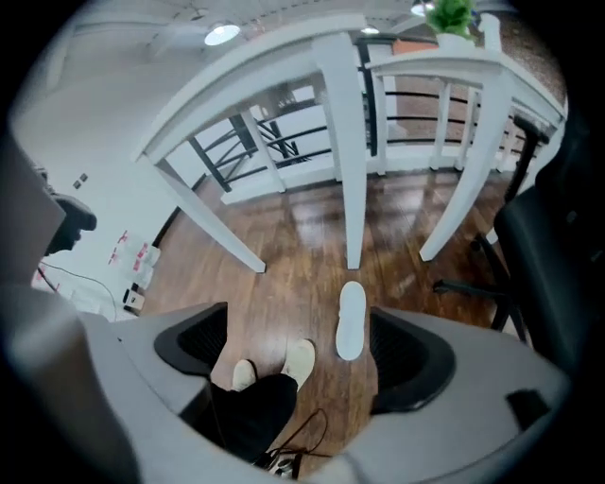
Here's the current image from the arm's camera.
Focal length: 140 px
how far between the spot at (285, 345) and the spot at (311, 265)
Measure in cm.
41.9cm
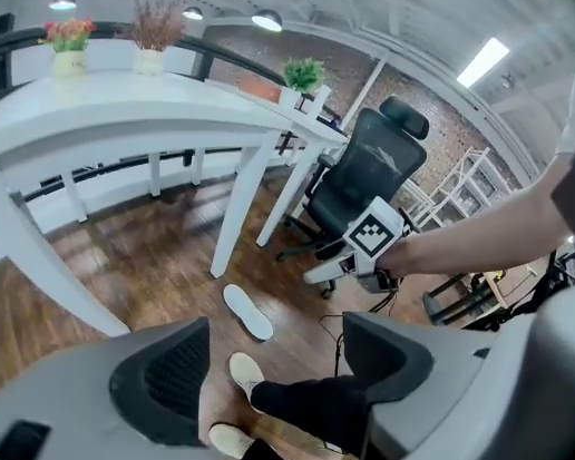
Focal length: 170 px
how far between the spot at (364, 343) and the spot at (189, 137)
Measure in cm.
31.4cm
